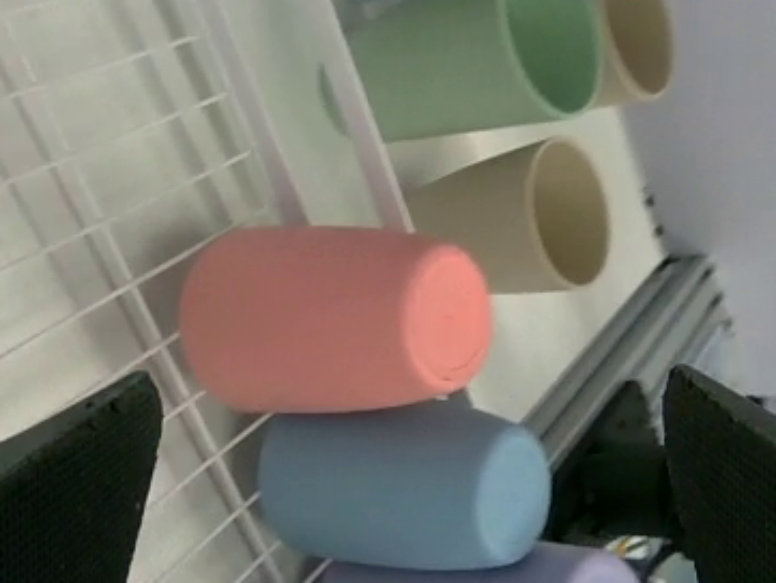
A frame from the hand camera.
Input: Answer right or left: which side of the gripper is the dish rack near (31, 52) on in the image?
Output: left
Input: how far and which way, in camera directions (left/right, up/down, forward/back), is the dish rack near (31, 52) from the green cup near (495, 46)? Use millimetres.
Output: left by 187 mm, then down by 10 mm, then back by 28 mm
